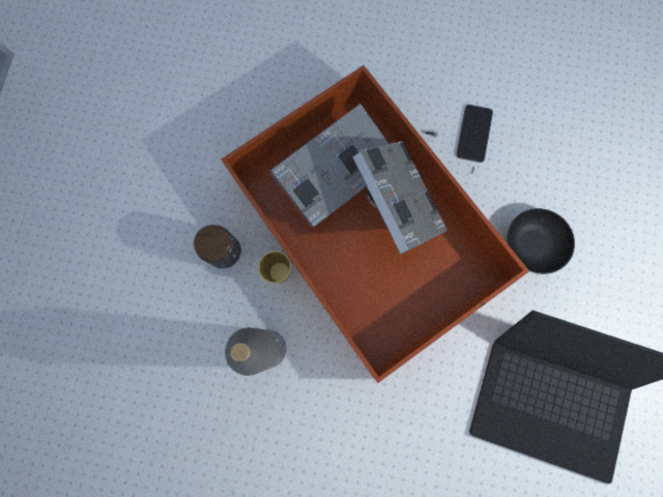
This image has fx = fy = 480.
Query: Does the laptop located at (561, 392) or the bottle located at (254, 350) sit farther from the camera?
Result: laptop
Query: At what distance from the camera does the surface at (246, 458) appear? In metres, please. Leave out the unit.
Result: 1.066
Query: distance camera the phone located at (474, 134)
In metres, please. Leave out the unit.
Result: 1.191
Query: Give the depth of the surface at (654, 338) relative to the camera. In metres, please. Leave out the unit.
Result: 1.095
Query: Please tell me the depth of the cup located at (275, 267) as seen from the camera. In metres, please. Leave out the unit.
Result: 1.142
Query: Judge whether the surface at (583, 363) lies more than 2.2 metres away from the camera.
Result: No.
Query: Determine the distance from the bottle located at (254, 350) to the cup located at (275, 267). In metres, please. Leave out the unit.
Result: 0.333
